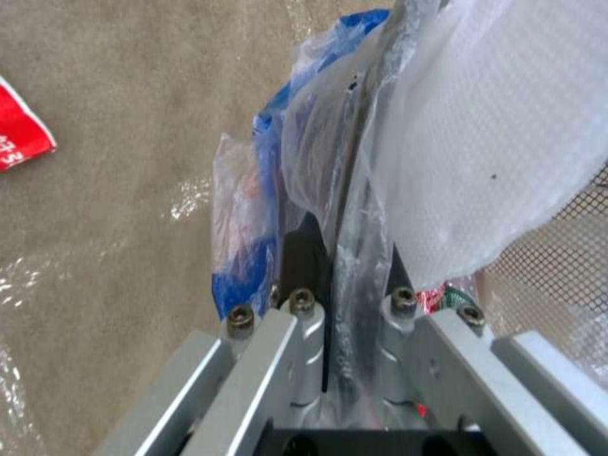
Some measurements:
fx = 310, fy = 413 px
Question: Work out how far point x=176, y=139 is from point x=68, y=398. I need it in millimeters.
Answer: I get 310 mm.

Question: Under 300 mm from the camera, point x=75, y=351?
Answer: nope

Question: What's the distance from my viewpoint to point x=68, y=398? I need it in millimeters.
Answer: The camera is 413 mm from point x=68, y=398.

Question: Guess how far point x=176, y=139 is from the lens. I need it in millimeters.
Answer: Depth: 496 mm.

